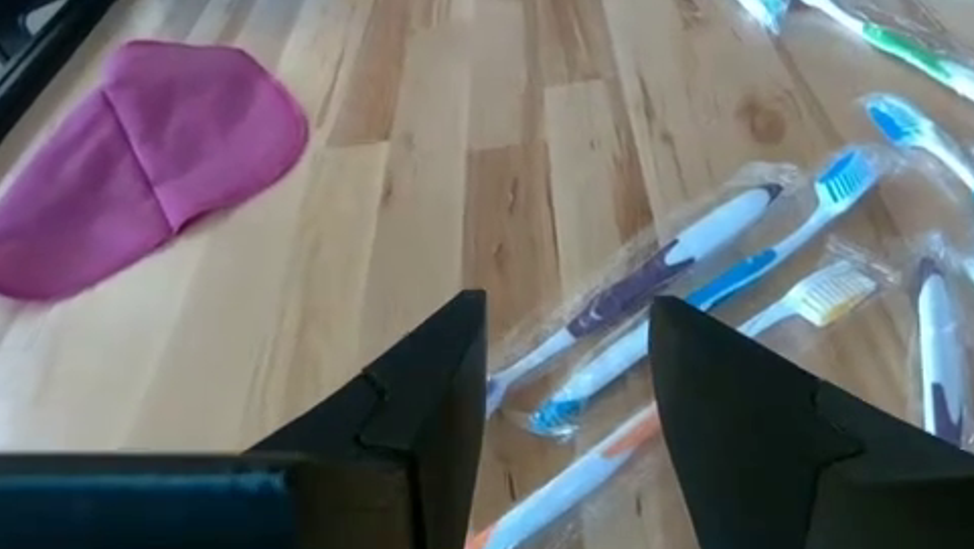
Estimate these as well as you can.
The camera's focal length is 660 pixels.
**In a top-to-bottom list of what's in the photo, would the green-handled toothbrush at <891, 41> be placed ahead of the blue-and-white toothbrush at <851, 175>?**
Yes.

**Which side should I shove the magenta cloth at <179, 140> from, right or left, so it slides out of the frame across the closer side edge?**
Right.

